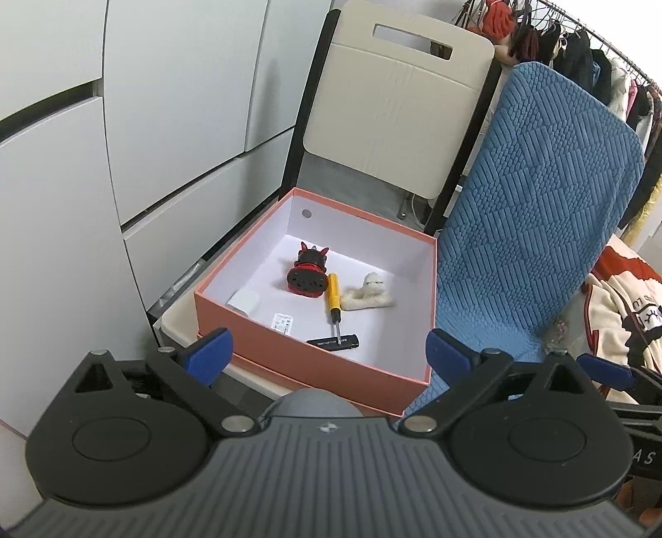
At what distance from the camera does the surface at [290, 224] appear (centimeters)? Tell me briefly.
66.2 cm or so.
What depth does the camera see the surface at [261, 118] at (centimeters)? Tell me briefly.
About 65.8 cm.
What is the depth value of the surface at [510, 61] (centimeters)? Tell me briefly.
It's roughly 104.8 cm from the lens.
